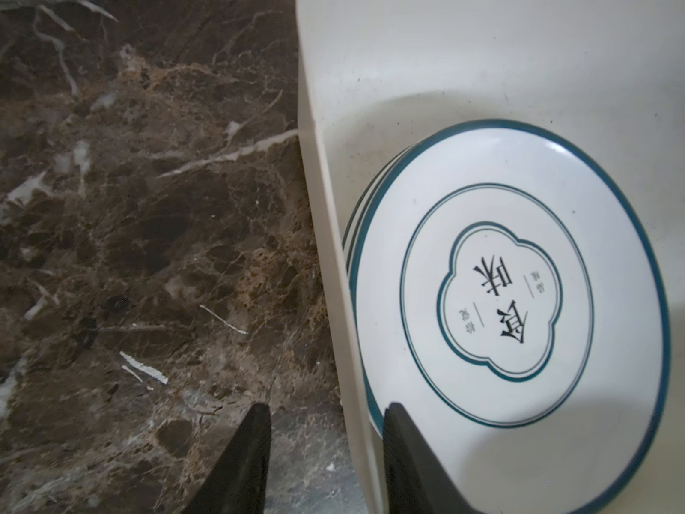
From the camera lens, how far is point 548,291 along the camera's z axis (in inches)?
6.57

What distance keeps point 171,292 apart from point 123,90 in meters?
0.11

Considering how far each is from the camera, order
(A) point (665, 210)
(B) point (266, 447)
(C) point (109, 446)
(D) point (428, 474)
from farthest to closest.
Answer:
(A) point (665, 210)
(C) point (109, 446)
(B) point (266, 447)
(D) point (428, 474)

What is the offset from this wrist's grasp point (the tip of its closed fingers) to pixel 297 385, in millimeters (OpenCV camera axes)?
(-18, 13, 59)

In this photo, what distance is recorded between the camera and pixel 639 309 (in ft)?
0.56

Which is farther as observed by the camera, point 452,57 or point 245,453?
point 452,57

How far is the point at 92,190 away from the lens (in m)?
0.14

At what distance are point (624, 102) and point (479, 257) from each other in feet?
0.63

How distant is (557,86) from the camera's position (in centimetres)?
21.6

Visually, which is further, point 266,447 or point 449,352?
point 449,352

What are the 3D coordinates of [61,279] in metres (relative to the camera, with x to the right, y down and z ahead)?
(-0.138, 0.010, 0.133)

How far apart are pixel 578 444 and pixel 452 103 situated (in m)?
0.20

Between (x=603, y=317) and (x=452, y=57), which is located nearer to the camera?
(x=603, y=317)

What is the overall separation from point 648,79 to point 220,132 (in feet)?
1.07

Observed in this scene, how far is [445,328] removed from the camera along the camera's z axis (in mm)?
147

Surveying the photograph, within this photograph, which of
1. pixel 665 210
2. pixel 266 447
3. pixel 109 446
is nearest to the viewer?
pixel 266 447

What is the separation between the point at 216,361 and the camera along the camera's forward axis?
14.5cm

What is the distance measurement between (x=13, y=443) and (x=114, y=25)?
8.04 inches

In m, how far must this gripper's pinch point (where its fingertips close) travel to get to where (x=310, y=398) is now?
0.06

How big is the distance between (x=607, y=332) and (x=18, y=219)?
1.033ft

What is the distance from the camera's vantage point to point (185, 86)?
0.16m

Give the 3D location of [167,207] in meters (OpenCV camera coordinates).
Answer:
(-0.094, -0.025, 0.149)

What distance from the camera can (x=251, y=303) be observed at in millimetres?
153

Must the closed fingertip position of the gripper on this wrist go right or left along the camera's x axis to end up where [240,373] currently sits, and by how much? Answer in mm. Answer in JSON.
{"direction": "left", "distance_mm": 47}

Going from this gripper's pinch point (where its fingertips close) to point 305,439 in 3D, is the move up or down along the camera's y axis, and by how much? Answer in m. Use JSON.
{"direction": "down", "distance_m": 0.039}

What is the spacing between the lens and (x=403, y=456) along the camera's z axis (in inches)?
2.91

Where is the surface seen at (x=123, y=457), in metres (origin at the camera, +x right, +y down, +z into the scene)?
(-0.104, 0.089, 0.131)
